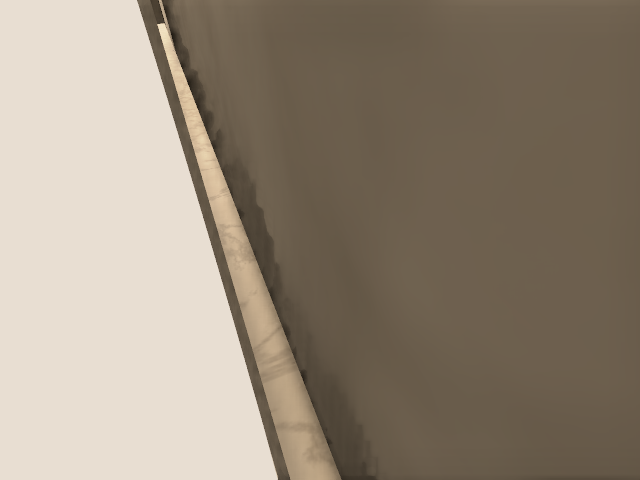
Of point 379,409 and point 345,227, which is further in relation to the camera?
point 379,409

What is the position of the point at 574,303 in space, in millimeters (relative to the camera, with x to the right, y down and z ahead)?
(65, 16, 93)

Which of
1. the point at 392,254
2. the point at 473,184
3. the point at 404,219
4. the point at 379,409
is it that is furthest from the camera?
the point at 379,409

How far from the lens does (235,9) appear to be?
38.0cm

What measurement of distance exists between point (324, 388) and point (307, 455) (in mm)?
218

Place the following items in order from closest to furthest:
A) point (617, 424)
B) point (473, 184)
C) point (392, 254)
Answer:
point (617, 424)
point (473, 184)
point (392, 254)

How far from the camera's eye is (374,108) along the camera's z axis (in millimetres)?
163

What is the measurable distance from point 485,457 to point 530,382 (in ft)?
0.201

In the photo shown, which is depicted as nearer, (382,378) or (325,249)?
(382,378)

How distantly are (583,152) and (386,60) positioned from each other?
0.087 meters

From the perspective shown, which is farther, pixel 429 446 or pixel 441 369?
pixel 429 446

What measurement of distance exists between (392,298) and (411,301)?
0.86 inches

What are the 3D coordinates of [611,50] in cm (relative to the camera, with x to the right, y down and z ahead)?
(5.6, -3.6, 7.0)

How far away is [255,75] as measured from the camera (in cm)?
37.7

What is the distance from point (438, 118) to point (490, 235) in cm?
4.3

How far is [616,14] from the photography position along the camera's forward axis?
68 mm

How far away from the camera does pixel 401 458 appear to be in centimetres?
26.8

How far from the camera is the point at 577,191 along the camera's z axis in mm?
84

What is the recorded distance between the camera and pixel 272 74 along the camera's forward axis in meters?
0.312

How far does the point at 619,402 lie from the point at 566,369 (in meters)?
0.014

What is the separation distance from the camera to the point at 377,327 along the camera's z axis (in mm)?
239

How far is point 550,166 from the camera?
0.292 ft

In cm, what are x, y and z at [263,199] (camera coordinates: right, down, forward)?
(-8.8, -6.3, 57.2)
